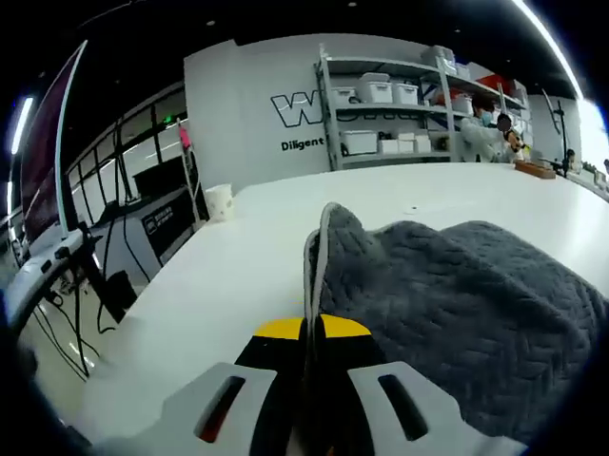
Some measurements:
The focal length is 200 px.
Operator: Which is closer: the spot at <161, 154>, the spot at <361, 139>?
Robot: the spot at <361, 139>
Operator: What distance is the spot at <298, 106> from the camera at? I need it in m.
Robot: about 2.19 m
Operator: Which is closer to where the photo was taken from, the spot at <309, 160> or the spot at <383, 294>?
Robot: the spot at <383, 294>
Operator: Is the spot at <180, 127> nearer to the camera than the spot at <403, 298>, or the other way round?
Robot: the spot at <403, 298>
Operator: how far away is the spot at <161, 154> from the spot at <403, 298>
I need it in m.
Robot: about 3.69 m
